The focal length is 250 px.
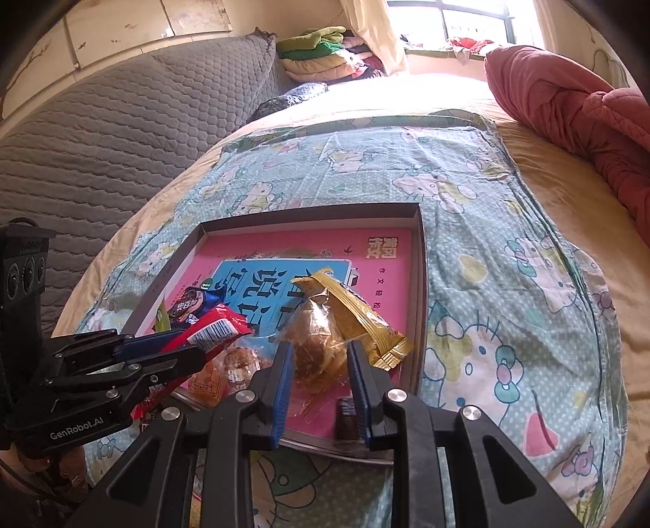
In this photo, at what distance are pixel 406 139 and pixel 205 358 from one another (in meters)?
0.480

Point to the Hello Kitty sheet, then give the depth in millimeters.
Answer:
[508, 325], 157 millimeters

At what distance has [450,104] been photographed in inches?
20.80

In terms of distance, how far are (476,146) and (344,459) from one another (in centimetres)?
49.4

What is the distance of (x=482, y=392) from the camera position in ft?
0.434

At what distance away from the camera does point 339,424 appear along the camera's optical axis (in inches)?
4.81

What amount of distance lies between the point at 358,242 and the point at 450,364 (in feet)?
0.494

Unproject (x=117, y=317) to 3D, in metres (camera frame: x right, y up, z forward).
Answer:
(-0.322, -0.051, 0.292)

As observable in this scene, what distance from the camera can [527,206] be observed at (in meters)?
0.226

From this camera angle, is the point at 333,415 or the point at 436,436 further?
the point at 333,415

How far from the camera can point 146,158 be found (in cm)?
57.5

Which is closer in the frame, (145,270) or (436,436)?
(436,436)

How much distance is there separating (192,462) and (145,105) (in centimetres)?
98.3

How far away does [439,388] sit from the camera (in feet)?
0.464

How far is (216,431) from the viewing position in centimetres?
6.0

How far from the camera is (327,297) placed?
0.179 metres

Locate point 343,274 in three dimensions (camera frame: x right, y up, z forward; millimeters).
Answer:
(20, 9, 229)

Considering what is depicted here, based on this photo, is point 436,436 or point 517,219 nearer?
point 436,436

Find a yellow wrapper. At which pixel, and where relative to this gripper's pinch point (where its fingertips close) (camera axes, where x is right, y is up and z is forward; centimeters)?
[359,313], offset (2.4, 1.7, 3.5)
